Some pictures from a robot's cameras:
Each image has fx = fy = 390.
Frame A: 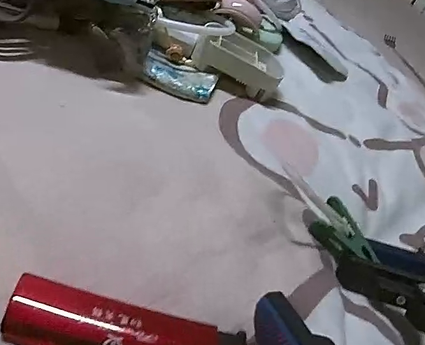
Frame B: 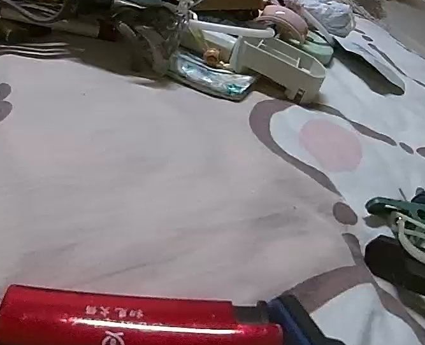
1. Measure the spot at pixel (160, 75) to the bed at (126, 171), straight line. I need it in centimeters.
9.3 cm
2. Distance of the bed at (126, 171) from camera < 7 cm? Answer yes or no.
no
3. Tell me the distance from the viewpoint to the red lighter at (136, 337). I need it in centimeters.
9.2 cm
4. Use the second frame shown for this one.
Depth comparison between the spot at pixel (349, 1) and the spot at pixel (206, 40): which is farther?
the spot at pixel (349, 1)
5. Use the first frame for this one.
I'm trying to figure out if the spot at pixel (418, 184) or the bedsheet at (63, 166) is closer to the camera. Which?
the bedsheet at (63, 166)
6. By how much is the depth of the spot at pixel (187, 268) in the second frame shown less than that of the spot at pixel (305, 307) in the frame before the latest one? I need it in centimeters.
2.7 cm
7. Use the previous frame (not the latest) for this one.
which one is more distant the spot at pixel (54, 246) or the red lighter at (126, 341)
the spot at pixel (54, 246)
